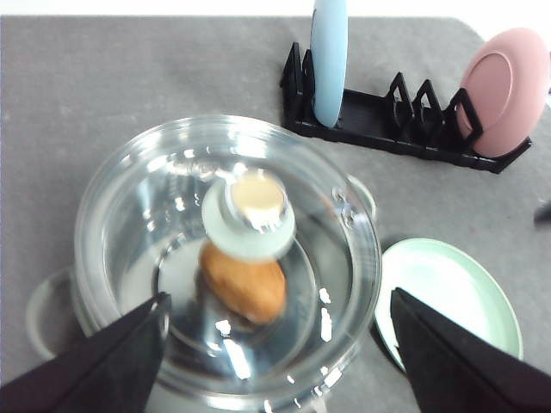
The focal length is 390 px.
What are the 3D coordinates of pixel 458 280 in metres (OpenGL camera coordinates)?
(0.238, -0.103, -0.544)

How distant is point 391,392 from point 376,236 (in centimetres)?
20.0

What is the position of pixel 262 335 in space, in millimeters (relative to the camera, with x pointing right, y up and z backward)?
(-24, -127, -385)

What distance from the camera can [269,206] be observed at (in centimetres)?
27.3

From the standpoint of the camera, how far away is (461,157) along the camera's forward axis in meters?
0.682

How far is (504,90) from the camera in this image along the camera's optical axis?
59.5 centimetres

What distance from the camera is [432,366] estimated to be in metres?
0.097

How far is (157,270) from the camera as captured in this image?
15.08 inches

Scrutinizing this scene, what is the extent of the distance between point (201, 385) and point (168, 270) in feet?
0.517

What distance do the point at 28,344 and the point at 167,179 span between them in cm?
19.8

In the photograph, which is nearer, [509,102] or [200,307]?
[200,307]

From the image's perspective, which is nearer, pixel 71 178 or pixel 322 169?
pixel 322 169

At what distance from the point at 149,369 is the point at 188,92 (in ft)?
1.811

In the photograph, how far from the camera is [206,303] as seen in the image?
384 mm

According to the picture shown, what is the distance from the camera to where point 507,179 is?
0.712 meters

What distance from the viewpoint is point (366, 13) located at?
3.032 feet

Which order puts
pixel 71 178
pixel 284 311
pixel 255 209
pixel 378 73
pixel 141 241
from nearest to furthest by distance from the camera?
1. pixel 255 209
2. pixel 141 241
3. pixel 284 311
4. pixel 71 178
5. pixel 378 73

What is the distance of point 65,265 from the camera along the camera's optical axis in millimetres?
408

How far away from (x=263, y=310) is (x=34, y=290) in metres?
0.231

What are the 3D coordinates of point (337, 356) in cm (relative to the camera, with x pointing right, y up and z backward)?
(3.7, -11.1, -28.9)

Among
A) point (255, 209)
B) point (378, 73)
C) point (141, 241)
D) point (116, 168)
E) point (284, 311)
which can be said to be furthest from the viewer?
point (378, 73)

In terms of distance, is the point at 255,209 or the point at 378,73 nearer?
the point at 255,209

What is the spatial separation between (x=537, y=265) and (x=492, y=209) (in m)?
0.108
